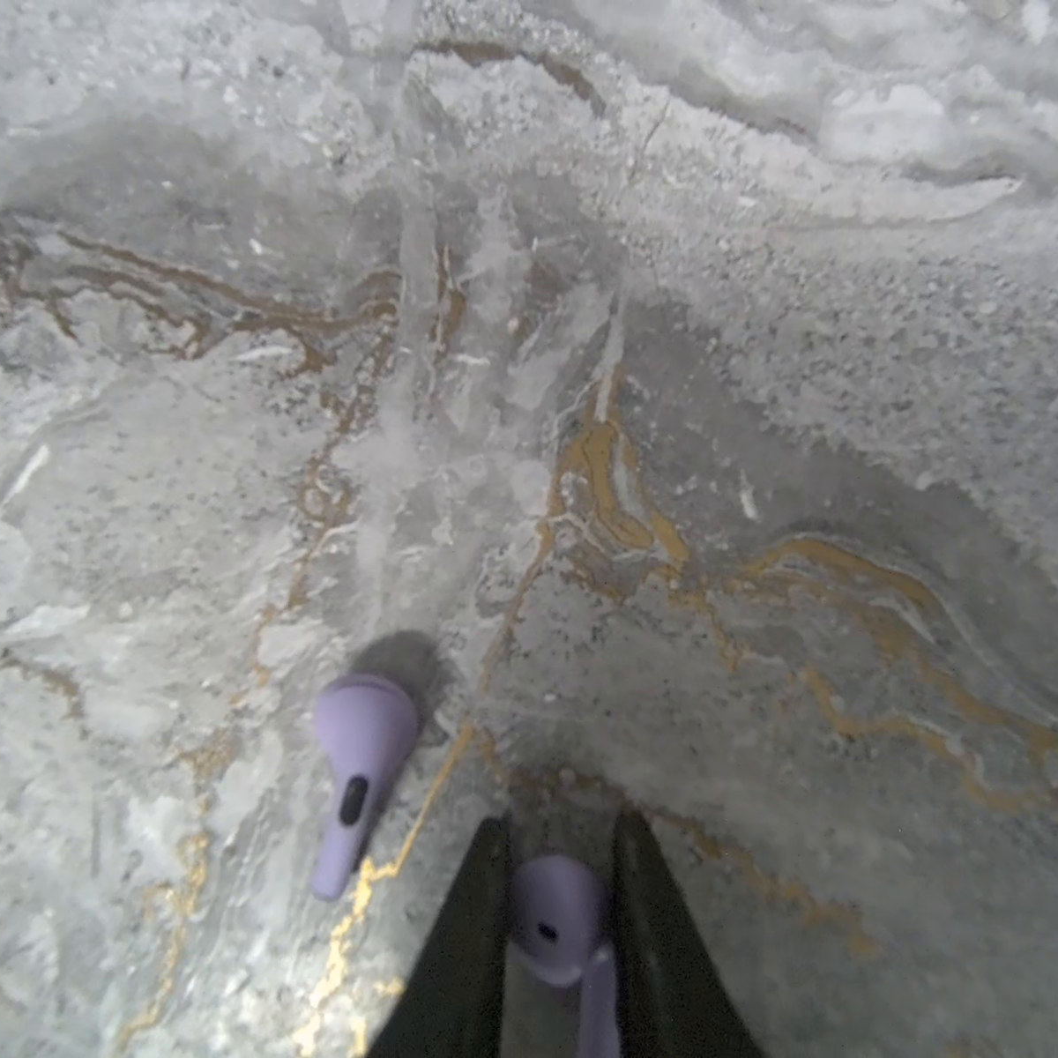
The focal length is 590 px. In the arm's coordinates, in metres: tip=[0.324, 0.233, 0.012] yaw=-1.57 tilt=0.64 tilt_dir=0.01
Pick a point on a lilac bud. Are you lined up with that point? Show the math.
Lilac bud: at (560, 914)
Spot straight below the gripper: (571, 854)
Gap right in the picture ≈ -0.002 m
Gap up in the picture ≈ -0.005 m
Picture right, in the arm's axes = (cos(yaw), sin(yaw)) = (cos(-1.57), sin(-1.57)) = (0.001, -1.000)
Picture up, in the arm's axes = (-sin(yaw), cos(yaw)) = (1.000, 0.001)
Move = gap right × picture right + gap up × picture up = -0.002 × (0.001, -1.000) + (-0.005) × (1.000, 0.001) = (-0.005, 0.002) m
Target = tip + move = (0.324, 0.233) + (-0.005, 0.002) = (0.319, 0.235) m
Length of the move = √((-0.005)² + 0.002²) = 0.005 m
Lined up (within 0.02 m)? 0.005 < 0.02, so yes
